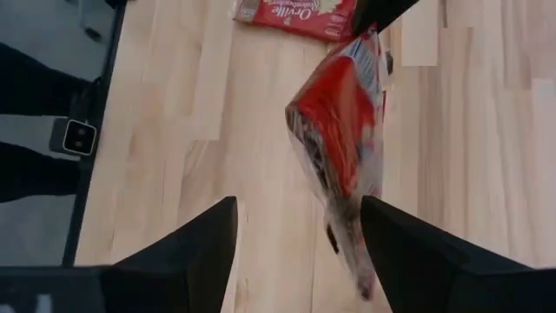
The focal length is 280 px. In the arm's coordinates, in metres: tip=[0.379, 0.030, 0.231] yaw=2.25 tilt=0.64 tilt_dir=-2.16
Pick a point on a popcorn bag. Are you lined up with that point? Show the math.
Popcorn bag: pixel (334, 109)
Spot straight below the gripper: (327, 221)
Offset right in the picture ≈ 0.015 m
Offset up in the picture ≈ 0.033 m
Picture right, in the arm's axes = (cos(yaw), sin(yaw)) = (cos(2.25), sin(2.25)) = (-0.628, 0.778)
Picture up, in the arm's axes = (-sin(yaw), cos(yaw)) = (-0.778, -0.628)
Move = offset right · picture right + offset up · picture up = 0.015 · (-0.628, 0.778) + 0.033 · (-0.778, -0.628) = (-0.035, -0.009) m
Target = tip + move = (0.379, 0.030) + (-0.035, -0.009) = (0.344, 0.021) m
Distance to move = √((-0.035)² + (-0.009)²) = 0.036 m
Lined up (within 0.02 m)? 0.036 ≥ 0.02, so no
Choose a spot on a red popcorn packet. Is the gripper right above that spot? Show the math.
Red popcorn packet: pixel (317, 18)
Spot straight below the gripper: (327, 221)
Offset right in the picture ≈ 0.000 m
Offset up in the picture ≈ 0.267 m
Picture right, in the arm's axes = (cos(yaw), sin(yaw)) = (cos(2.25), sin(2.25)) = (-0.628, 0.778)
Picture up, in the arm's axes = (-sin(yaw), cos(yaw)) = (-0.778, -0.628)
Move = offset right · picture right + offset up · picture up = 0.000 · (-0.628, 0.778) + 0.267 · (-0.778, -0.628) = (-0.208, -0.168) m
Target = tip + move = (0.379, 0.030) + (-0.208, -0.168) = (0.171, -0.138) m
Distance to move = √((-0.208)² + (-0.168)²) = 0.267 m
Lined up (within 0.02 m)? 0.267 ≥ 0.02, so no
